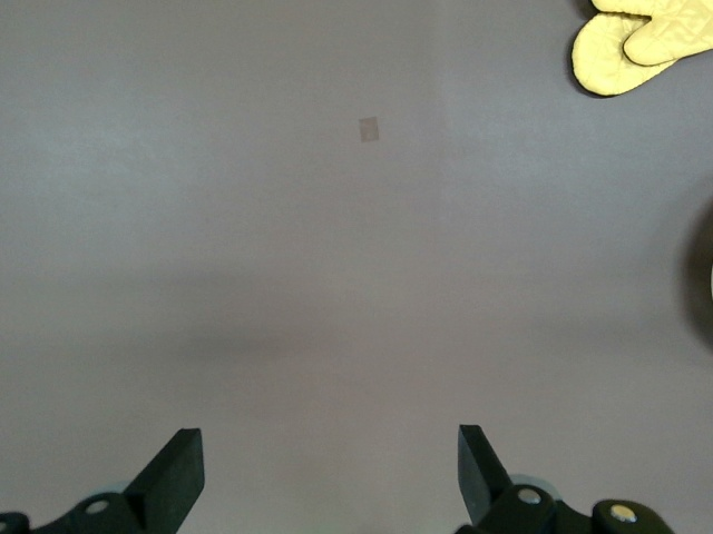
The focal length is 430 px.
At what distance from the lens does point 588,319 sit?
0.603 m

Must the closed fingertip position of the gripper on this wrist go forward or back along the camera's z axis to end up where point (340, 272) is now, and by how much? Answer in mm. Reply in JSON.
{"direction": "forward", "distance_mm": 433}

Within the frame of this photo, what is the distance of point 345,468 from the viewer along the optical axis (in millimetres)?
651

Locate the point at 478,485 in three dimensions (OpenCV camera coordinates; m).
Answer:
(0.033, 0.060, 0.121)

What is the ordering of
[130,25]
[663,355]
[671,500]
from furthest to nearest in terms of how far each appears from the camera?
1. [671,500]
2. [663,355]
3. [130,25]

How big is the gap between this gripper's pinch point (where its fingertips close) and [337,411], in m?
0.492

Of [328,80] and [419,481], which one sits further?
[419,481]

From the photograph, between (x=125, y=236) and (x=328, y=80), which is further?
(x=125, y=236)

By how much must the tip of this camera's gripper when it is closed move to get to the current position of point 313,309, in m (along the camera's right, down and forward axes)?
(-0.055, -0.009, 0.443)

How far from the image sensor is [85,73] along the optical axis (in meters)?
0.558

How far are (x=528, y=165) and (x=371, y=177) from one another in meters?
0.208

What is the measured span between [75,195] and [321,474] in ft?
1.753

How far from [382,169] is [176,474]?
1.612 feet

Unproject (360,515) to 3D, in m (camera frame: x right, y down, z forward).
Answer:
(0.001, 0.378, 0.665)

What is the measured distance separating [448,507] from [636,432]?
302mm

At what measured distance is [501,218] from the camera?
581 mm

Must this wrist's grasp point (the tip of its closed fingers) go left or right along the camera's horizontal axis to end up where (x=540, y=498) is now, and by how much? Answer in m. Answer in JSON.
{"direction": "right", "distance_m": 0.053}

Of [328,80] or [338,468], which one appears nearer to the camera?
[328,80]

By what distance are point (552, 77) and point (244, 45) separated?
1.297 ft

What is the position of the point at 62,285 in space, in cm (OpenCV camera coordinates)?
(-42.3, 1.9, 60.9)

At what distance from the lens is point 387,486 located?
0.655m

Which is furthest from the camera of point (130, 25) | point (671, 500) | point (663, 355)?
point (671, 500)

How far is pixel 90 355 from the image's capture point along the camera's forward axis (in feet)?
2.057

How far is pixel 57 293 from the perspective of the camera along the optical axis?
0.611 m

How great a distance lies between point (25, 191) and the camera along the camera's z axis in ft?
1.925

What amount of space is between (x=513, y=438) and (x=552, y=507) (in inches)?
23.60

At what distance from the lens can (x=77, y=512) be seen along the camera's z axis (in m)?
0.103
